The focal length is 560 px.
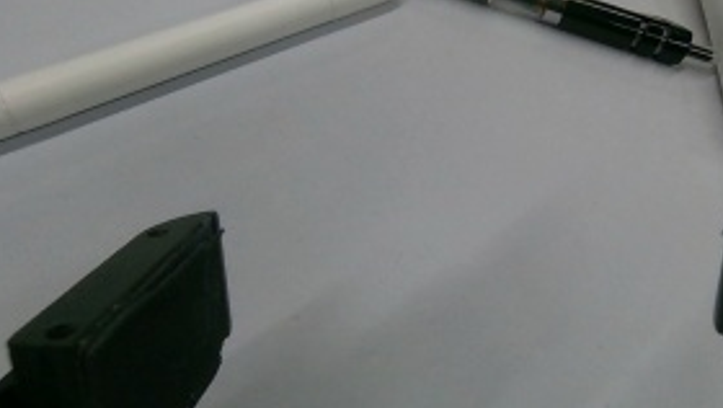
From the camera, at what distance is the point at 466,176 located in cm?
15.3

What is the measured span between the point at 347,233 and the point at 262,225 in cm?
2.1

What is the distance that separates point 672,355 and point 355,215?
85 millimetres

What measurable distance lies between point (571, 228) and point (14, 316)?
133 millimetres

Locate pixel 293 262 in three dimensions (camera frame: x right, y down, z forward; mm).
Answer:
(-16, 14, 137)

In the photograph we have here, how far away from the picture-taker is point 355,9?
0.179 meters

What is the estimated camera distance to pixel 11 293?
0.429 feet

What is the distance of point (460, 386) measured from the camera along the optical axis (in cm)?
12.3

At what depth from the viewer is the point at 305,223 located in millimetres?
143

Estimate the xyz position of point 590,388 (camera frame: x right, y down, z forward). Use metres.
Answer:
(0.052, 0.042, 0.124)

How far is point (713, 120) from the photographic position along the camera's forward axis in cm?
16.9

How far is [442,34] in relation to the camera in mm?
182

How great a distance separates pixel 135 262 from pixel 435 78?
117 mm

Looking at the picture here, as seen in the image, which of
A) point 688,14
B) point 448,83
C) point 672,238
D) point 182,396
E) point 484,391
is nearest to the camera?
point 182,396

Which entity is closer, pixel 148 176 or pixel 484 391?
pixel 484 391

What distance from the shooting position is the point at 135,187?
5.75 inches

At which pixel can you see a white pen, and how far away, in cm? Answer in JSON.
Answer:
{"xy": [138, 60], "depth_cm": 15.5}

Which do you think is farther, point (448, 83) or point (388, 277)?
point (448, 83)
